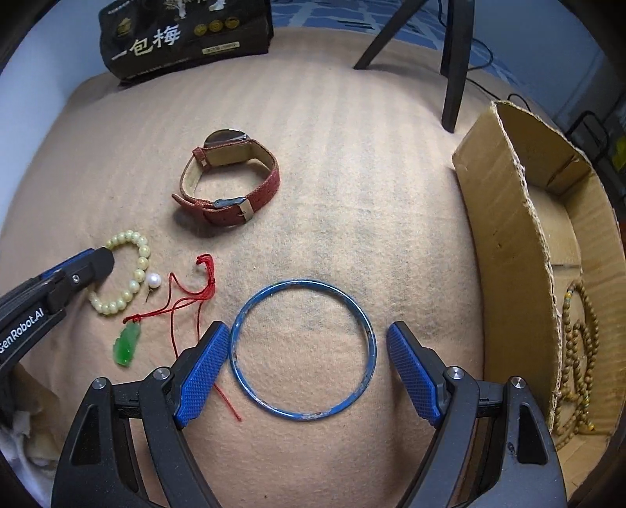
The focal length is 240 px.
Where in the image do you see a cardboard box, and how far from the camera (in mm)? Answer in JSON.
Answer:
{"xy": [504, 218], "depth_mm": 84}

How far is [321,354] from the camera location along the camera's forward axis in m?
0.11

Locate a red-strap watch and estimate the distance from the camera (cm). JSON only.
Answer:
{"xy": [231, 183], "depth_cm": 13.8}

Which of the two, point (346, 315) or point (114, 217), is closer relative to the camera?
point (346, 315)

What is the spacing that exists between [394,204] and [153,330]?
15.5 centimetres

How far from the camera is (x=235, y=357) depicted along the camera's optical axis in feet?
0.34

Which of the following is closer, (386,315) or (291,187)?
(386,315)

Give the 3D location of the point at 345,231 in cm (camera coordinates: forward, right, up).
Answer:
(12.7, 2.0, 1.5)

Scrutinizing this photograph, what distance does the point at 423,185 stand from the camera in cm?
13.8

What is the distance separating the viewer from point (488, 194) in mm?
98

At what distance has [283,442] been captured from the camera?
0.09 m

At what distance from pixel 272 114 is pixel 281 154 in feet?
0.15

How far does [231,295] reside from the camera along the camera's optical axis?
0.12m

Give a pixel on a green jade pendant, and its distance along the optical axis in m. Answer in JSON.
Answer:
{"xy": [127, 344], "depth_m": 0.104}

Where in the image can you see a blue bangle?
[303,349]

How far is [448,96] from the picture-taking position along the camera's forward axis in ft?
0.49

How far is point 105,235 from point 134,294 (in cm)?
6.0

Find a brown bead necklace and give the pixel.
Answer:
(578, 351)

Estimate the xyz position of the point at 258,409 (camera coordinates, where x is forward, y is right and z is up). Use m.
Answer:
(0.097, -0.024, -0.072)

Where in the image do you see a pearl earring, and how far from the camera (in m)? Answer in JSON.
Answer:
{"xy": [153, 281], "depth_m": 0.114}

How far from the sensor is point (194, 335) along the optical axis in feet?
0.36

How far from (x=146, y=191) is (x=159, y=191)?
0.042ft
